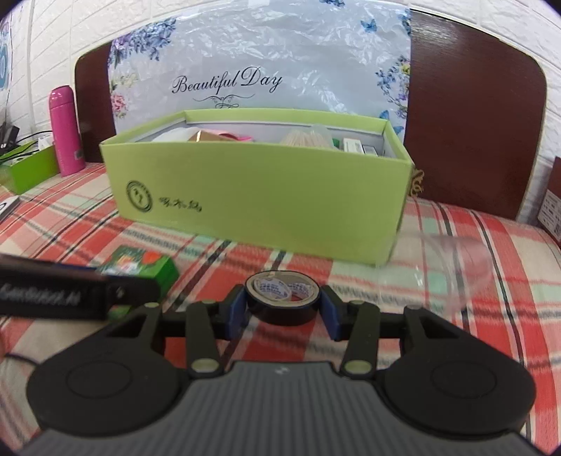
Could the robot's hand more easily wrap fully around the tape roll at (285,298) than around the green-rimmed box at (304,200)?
Yes.
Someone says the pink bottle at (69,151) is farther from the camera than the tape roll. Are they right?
Yes.
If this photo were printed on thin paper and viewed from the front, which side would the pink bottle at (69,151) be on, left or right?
Left.
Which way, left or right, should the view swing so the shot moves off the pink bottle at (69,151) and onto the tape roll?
Right.
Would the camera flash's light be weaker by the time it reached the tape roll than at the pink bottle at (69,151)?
No.
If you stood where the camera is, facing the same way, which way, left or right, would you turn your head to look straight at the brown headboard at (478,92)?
Right.
